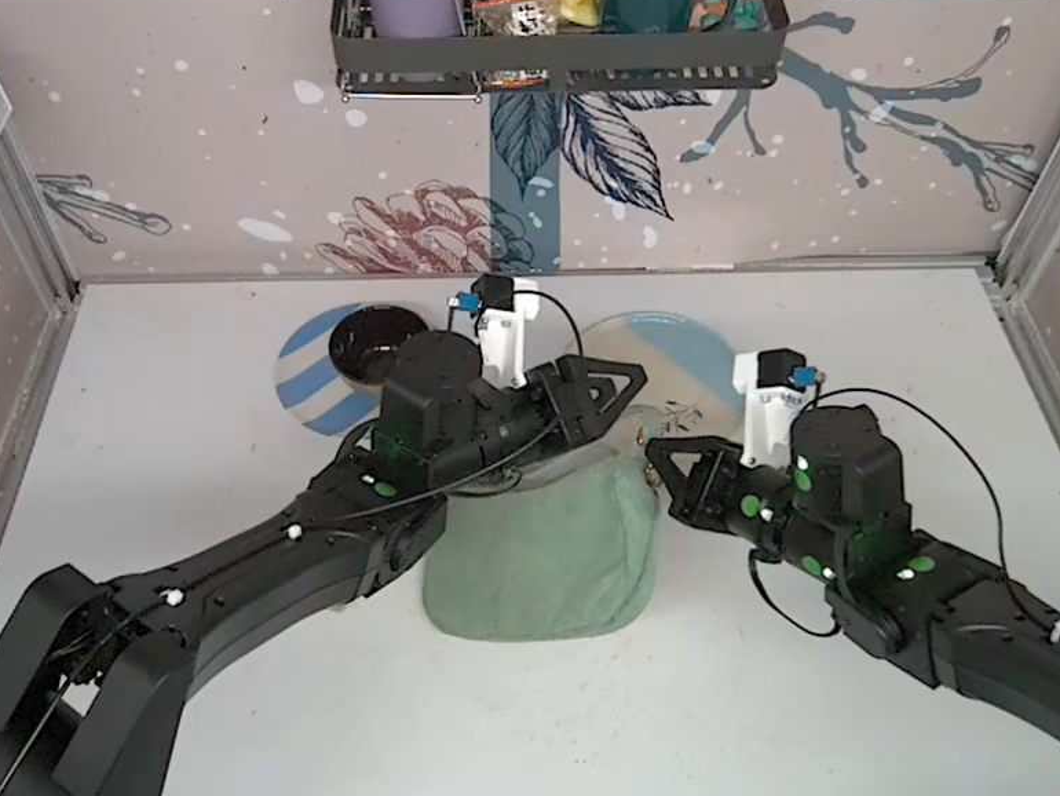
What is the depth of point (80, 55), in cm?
106.0
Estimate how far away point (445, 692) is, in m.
0.906
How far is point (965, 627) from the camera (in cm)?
57.8
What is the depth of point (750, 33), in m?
0.900
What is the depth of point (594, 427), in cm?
73.1
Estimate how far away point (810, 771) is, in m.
0.854
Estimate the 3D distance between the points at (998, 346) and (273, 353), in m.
0.850
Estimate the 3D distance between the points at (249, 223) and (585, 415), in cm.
65.0
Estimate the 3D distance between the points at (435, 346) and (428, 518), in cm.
11.4
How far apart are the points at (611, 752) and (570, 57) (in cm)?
61.0
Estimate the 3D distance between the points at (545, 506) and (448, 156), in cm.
47.1
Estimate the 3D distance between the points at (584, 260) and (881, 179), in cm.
37.4
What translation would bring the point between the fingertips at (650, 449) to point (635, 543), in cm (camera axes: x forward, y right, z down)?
-4.2, -1.9, 7.0
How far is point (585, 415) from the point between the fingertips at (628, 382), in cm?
8.7
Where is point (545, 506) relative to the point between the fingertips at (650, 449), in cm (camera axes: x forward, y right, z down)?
4.0, -8.5, 5.3
